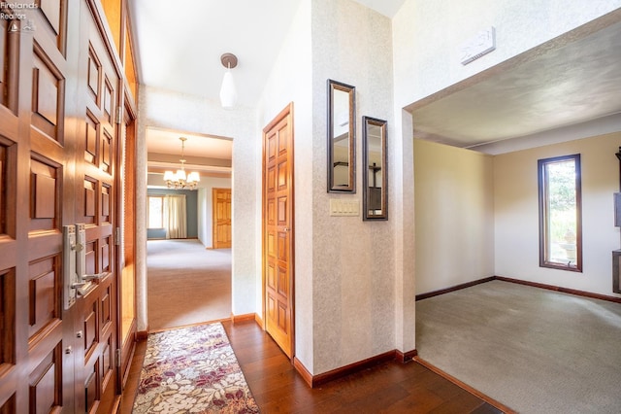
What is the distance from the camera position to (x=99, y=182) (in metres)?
1.27

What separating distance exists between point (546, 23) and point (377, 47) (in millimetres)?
1136

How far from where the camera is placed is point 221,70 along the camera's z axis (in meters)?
2.52

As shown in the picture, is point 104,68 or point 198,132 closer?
point 104,68

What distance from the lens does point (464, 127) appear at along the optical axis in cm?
411

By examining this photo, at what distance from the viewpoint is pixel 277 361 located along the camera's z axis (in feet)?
7.04

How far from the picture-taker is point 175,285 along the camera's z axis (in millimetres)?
4418

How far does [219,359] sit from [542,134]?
228 inches

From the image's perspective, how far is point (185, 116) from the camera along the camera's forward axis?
275cm

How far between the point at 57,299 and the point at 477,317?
373cm

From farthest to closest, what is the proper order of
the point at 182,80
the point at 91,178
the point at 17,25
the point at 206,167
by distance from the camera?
the point at 206,167, the point at 182,80, the point at 91,178, the point at 17,25

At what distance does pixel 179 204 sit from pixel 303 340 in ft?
37.9

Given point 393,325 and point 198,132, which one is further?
point 198,132

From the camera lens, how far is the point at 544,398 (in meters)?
1.67

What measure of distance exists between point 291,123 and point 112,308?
70.8 inches

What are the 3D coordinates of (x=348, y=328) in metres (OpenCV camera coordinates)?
(0.30, 0.95, 1.96)

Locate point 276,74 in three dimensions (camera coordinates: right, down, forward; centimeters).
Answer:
(-34, -131, 250)

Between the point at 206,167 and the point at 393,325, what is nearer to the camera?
the point at 393,325

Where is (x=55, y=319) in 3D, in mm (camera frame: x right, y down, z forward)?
(-826, 364, 817)

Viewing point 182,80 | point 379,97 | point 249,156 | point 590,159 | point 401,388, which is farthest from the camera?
point 590,159

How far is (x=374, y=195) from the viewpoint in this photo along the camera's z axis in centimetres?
209

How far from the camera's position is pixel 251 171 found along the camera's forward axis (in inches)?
121

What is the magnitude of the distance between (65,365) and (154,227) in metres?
12.6
